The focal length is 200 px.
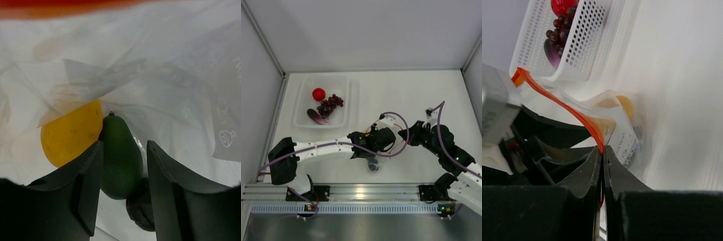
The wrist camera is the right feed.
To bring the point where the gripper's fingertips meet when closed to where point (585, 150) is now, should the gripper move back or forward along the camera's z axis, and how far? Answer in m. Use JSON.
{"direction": "forward", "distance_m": 0.065}

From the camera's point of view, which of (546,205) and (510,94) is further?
(510,94)

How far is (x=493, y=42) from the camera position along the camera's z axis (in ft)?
2.307

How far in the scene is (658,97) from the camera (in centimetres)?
34.6

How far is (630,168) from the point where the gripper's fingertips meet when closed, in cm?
22.1

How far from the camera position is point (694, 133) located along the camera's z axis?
0.292 metres

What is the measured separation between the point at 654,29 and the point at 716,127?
0.227 meters

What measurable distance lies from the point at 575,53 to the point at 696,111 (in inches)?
10.51

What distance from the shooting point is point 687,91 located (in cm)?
31.3

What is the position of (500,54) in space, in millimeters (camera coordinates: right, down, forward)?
(-374, -241, 725)

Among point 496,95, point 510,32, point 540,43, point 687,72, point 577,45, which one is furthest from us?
point 510,32

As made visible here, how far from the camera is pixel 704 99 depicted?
292 mm

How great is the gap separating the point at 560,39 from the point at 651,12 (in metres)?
0.229

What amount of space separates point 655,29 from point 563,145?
0.955 feet

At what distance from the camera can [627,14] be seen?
0.442 metres

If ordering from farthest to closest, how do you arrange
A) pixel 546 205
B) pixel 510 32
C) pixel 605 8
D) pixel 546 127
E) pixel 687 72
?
pixel 510 32 → pixel 605 8 → pixel 687 72 → pixel 546 127 → pixel 546 205

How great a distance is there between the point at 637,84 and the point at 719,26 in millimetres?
160

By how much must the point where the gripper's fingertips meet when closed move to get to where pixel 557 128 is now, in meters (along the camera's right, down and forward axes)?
(-0.052, -0.012, 0.079)

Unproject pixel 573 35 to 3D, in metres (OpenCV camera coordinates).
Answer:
(-0.057, -0.165, 0.386)

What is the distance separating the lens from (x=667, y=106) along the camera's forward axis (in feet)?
1.084

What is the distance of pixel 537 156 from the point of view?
164 mm

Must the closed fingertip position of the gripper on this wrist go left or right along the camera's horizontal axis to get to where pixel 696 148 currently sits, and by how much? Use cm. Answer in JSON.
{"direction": "right", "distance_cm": 13.8}

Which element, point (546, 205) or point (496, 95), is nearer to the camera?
point (546, 205)

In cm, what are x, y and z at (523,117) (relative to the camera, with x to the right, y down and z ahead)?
(-7.9, -0.3, 19.9)

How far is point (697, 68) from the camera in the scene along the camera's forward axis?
310 mm

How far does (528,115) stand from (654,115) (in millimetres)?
220

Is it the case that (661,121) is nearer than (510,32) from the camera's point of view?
Yes
